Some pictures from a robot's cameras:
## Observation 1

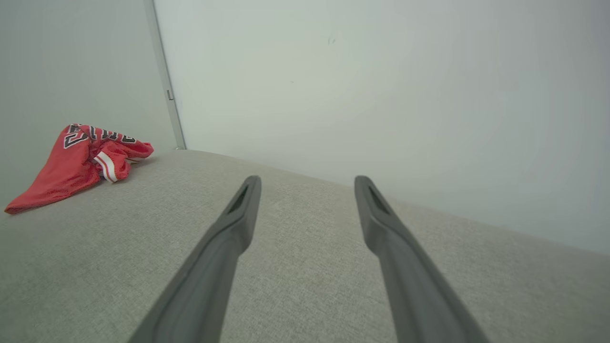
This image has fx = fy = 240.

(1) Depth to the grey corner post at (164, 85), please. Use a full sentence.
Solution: The depth at the grey corner post at (164, 85) is 86.0 centimeters.
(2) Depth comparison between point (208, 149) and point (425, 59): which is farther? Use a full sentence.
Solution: Of point (208, 149) and point (425, 59), the more remote from the camera is point (208, 149).
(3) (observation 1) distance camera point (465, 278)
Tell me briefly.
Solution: The depth of point (465, 278) is 22.2 centimeters.
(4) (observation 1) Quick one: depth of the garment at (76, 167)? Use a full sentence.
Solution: The distance between the camera and the garment at (76, 167) comes out to 38.6 centimeters.
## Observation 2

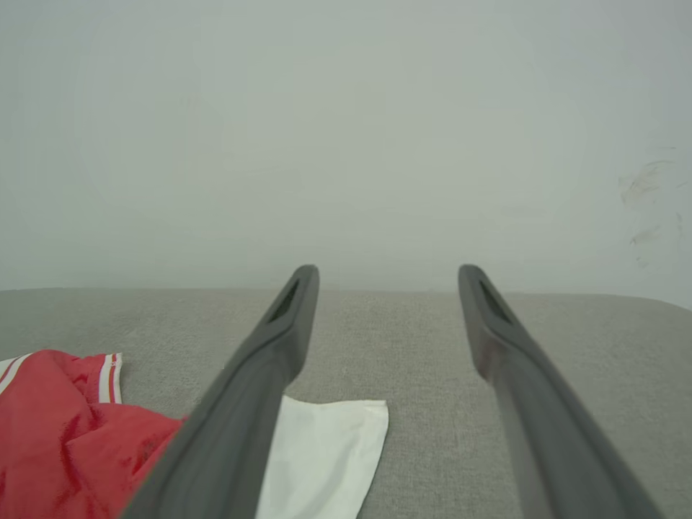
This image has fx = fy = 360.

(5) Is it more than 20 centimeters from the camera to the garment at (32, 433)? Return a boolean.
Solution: true
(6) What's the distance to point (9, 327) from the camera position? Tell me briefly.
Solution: The z-distance from the camera to point (9, 327) is 46.2 centimeters.
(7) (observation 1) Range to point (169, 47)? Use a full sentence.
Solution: The distance between the camera and point (169, 47) comes out to 81.2 centimeters.
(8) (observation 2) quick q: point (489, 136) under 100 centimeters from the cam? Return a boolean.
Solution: true
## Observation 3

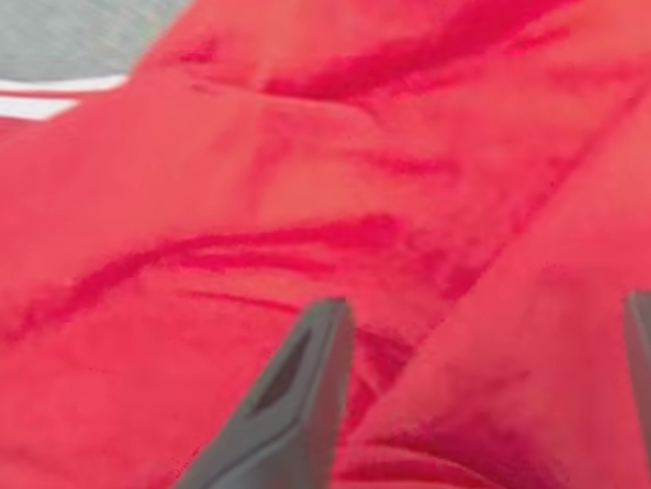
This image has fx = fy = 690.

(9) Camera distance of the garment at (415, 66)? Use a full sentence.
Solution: Relative to the camera, the garment at (415, 66) sits at a depth of 20.0 centimeters.
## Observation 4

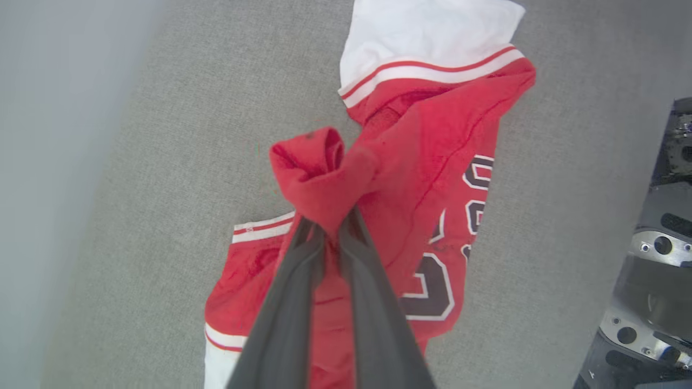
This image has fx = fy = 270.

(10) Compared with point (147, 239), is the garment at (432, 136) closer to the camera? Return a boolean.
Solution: true
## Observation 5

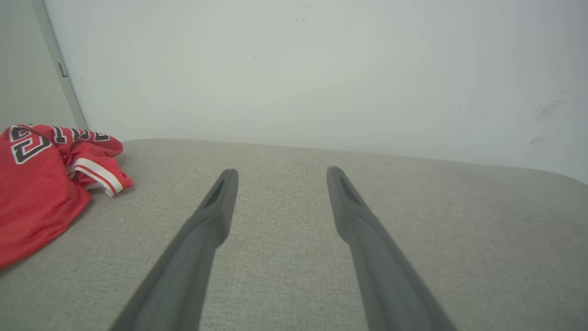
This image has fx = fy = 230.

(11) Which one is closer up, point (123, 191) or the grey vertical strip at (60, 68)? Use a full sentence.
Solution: Comparing point (123, 191) and the grey vertical strip at (60, 68), the smaller distance from the camera belongs to point (123, 191).
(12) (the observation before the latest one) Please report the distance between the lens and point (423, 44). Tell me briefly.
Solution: The distance from the camera to point (423, 44) is 20.2 centimeters.
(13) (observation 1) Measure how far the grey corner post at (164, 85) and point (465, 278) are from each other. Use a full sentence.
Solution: The grey corner post at (164, 85) and point (465, 278) sit about 102.1 centimeters from each other.
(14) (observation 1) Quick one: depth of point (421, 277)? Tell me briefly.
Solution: The distance between the lens and point (421, 277) is 6.3 centimeters.
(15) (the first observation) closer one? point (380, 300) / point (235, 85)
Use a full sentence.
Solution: Of point (380, 300) and point (235, 85), the lower depth value goes to point (380, 300).
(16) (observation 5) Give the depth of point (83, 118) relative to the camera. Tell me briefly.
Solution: Point (83, 118) is at a depth of 68.4 centimeters.
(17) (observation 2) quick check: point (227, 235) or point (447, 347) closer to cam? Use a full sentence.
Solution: In the depth comparison of point (227, 235) and point (447, 347), the closer one is point (447, 347).
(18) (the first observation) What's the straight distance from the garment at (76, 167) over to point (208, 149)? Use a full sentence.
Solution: The distance separating the garment at (76, 167) and point (208, 149) is roughly 51.3 centimeters.
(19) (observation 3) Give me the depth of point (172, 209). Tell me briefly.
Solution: Point (172, 209) has a depth from the camera of 19.4 centimeters.
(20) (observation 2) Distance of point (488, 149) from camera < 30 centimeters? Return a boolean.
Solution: false
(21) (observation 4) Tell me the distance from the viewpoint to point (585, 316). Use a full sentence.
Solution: The distance between the camera and point (585, 316) comes out to 20.4 centimeters.
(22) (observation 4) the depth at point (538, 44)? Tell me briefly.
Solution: The depth at point (538, 44) is 21.4 centimeters.
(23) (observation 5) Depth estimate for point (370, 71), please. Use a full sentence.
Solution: Seen from the camera, point (370, 71) lies at a depth of 58.6 centimeters.
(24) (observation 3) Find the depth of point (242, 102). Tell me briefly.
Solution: The depth of point (242, 102) is 19.7 centimeters.
